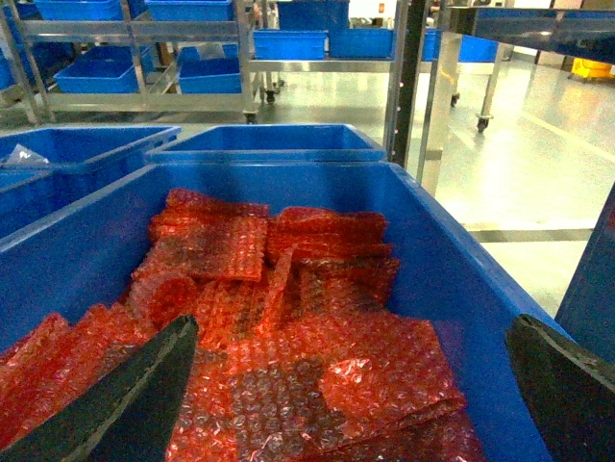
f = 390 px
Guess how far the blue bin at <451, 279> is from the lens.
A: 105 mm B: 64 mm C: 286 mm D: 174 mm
C

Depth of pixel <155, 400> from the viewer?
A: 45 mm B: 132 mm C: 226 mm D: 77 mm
D

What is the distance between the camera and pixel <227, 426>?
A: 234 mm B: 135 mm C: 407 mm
A

